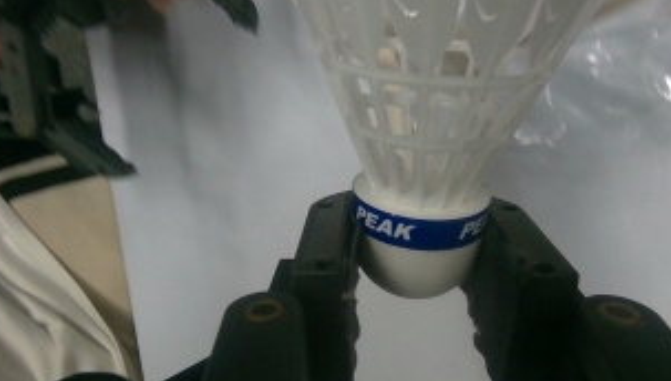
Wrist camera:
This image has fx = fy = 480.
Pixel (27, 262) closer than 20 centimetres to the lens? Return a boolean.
false

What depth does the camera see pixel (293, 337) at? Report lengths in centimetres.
6.4

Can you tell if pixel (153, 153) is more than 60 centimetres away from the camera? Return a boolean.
false

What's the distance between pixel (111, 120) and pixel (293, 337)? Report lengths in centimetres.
30.5

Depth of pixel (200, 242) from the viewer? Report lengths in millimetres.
319

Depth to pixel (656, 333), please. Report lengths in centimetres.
6.1

